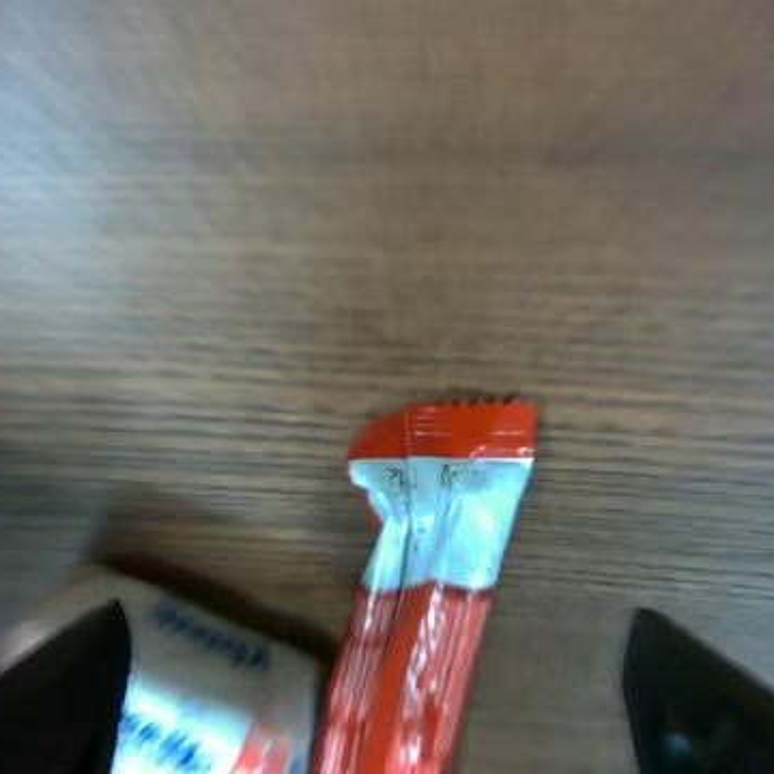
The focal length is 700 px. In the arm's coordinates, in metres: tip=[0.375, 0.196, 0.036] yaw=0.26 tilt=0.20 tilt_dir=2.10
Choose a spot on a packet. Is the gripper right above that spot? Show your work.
Packet: pixel (441, 491)
Going straight down, the gripper lands at: (383, 553)
Error right in the picture ≈ 0.010 m
Error up in the picture ≈ 0.012 m
Picture right, in the arm's axes = (cos(yaw), sin(yaw)) = (cos(0.26), sin(0.26)) = (0.966, 0.257)
Picture up, in the arm's axes = (-sin(yaw), cos(yaw)) = (-0.257, 0.966)
Move = error right * picture right + error up * picture up = 0.010 * (0.966, 0.257) + 0.012 * (-0.257, 0.966) = (0.007, 0.014) m
New position = tip + move = (0.375, 0.196) + (0.007, 0.014) = (0.382, 0.210) m
Distance to move = sqrt(0.007^2 + 0.014^2) = 0.016 m
Lined up (within 0.02 m)? 0.016 < 0.02, so yes
